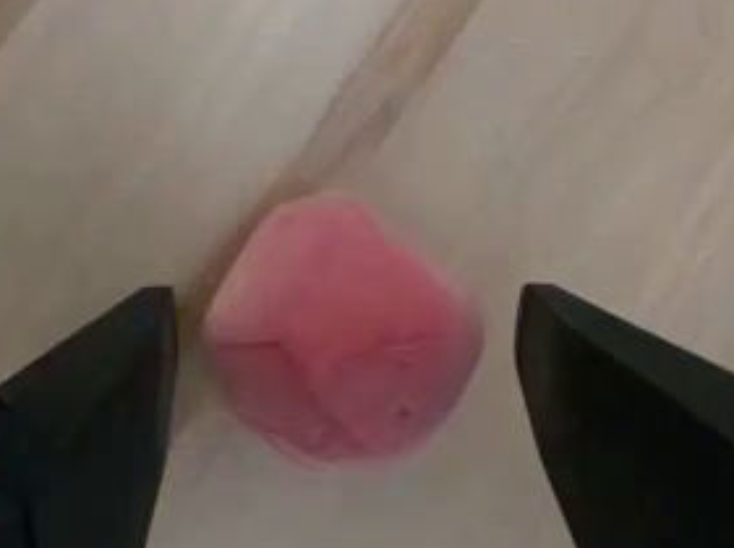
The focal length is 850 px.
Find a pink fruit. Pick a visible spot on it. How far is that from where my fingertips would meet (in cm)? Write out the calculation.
Where the fingertips would meet: at (342, 319), depth ≈ 10.9 cm
Pink fruit: at (343, 332), depth ≈ 10.9 cm
Ahead = object depth - fingertip depth = 10.9 - 10.9 = 0.0 cm
Right of the fingertips ≈ 0.0 cm
Down from the fingertips ≈ 0.2 cm
Straight-line distance = sqrt(ahead^2 + right^2 + down^2) = sqrt(0.0^2 + 0.0^2 + 0.2^2) = 0.2 cm
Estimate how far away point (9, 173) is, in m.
0.10
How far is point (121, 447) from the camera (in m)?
0.08
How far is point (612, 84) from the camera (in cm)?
12.3
